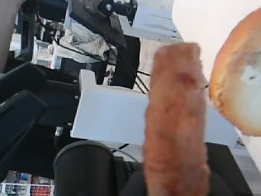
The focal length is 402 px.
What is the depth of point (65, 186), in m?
0.380
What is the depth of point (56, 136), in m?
0.976
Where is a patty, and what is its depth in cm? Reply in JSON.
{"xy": [175, 145], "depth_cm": 9.6}
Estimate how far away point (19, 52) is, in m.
1.527
